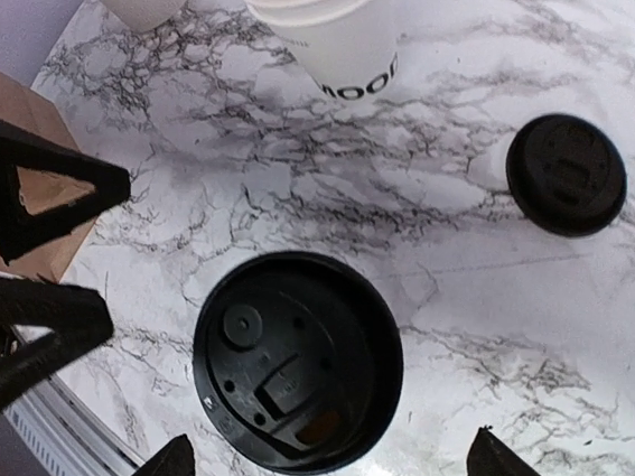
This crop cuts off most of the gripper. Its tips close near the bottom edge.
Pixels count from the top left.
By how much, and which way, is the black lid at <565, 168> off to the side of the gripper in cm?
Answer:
Right: 15.2cm
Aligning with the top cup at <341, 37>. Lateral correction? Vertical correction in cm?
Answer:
Right: 0.7cm / up: 11.7cm
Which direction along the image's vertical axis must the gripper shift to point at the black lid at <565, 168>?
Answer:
Up
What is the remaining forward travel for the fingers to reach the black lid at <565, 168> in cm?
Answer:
Approximately 15.4cm
